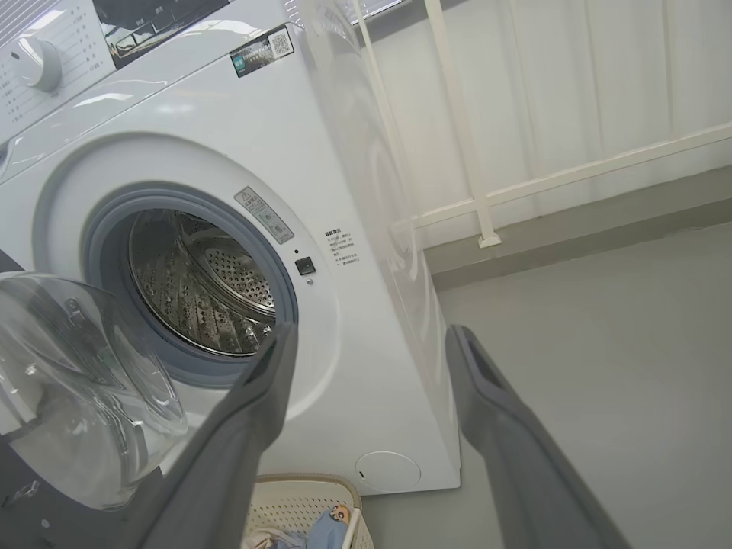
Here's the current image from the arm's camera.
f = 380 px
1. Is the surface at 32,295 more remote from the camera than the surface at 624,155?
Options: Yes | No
No
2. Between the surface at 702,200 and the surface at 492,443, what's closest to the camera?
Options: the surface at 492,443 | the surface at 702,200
the surface at 492,443
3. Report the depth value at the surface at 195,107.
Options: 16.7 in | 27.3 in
16.7 in
